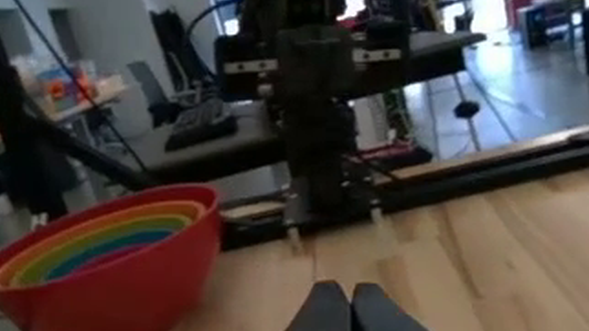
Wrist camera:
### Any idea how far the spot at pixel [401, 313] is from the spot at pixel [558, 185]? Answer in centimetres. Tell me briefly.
It's about 68.2 centimetres.

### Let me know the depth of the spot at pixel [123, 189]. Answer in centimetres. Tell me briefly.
It's about 76.2 centimetres away.

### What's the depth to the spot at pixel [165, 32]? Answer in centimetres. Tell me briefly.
Around 521.6 centimetres.

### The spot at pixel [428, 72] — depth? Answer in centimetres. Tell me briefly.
Close to 114.9 centimetres.

